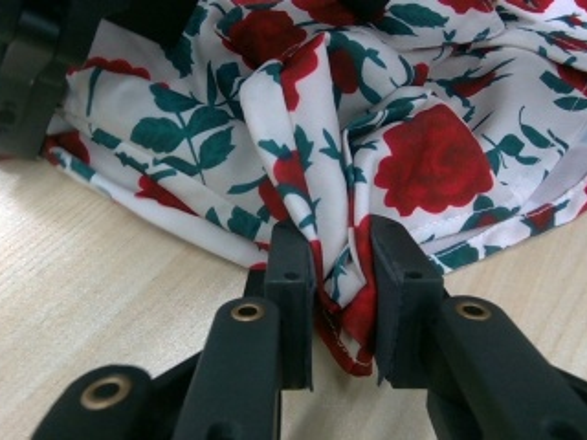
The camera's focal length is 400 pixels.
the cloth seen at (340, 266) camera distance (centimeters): 9
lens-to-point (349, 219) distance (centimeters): 9
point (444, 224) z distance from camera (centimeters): 11
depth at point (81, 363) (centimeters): 10
